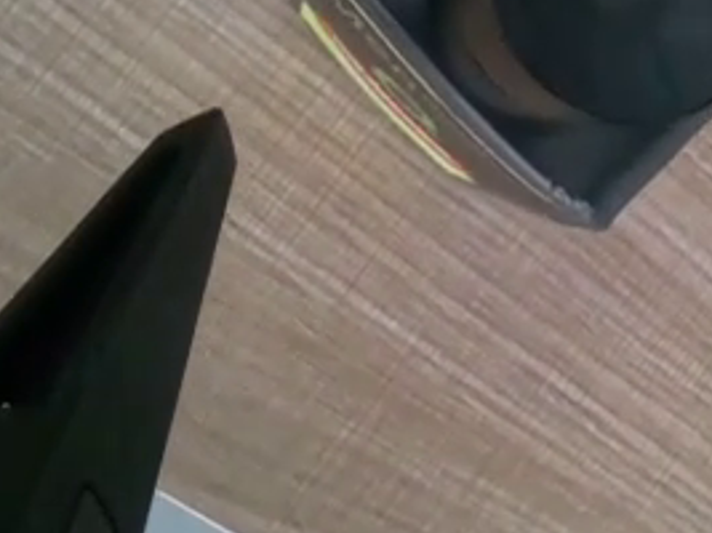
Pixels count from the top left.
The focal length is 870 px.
Question: Which is the closer of the two, the surface at (x=30, y=353) or the surface at (x=1, y=201)? Reply in plain English.
Answer: The closer one is the surface at (x=30, y=353).

Question: Based on this photo, what's the distance between the surface at (x=657, y=505) and the surface at (x=30, y=353)? Reply in plain English.
Answer: That's roughly 0.21 m.

Question: the camera and the surface at (x=657, y=505) less than 0.4 m apart? Write 1 for yes and 0 for no.
Answer: 1

Question: In terms of depth, which comes first from the camera: the surface at (x=209, y=177) or the surface at (x=502, y=267)? Reply in plain English.
Answer: Pretty sure it's the surface at (x=209, y=177).

Question: The surface at (x=214, y=401) and the surface at (x=502, y=267): distance? Reply in plain English.
Answer: Around 0.08 m, point to point.

Question: How far off is the surface at (x=214, y=401) from whoever took this picture? Reply in plain English.
Answer: Estimated at 0.23 m.

